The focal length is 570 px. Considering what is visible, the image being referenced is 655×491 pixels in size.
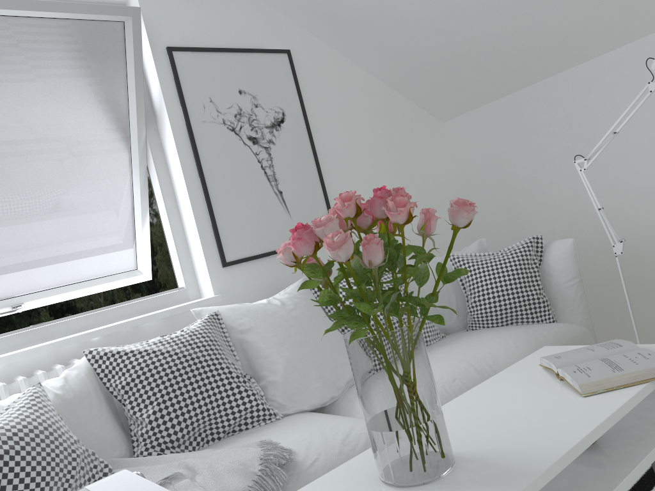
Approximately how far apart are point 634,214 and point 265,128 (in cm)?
200

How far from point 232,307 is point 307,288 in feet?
4.03

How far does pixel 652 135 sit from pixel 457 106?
1.16 metres

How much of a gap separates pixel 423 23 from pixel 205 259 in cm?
168

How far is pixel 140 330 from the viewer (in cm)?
240

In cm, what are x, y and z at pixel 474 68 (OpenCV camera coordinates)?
(85, -102, 326)

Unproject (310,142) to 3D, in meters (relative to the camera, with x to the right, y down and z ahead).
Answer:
(-0.09, -0.56, 3.10)

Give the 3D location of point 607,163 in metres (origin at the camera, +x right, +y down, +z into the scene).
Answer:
(1.51, -0.44, 3.06)

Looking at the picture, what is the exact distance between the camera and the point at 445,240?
12.0 feet

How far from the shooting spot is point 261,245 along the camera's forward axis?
2811mm

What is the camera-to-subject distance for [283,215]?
2.92m

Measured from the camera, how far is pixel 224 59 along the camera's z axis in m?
2.85

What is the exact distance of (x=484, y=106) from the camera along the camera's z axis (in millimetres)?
3565

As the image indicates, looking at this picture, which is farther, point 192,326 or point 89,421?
point 192,326

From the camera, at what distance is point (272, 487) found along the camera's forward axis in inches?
58.9

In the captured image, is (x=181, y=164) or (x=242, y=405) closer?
(x=242, y=405)

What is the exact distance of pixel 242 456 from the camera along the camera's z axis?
1.60 metres

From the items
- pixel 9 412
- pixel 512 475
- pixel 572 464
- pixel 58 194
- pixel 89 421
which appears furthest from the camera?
pixel 58 194

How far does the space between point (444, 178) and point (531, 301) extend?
1369 mm

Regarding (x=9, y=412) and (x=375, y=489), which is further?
(x=9, y=412)

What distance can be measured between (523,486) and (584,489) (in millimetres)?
295

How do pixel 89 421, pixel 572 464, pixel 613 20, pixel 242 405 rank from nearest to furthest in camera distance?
pixel 572 464 < pixel 89 421 < pixel 242 405 < pixel 613 20

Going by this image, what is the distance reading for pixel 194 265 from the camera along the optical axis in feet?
8.93
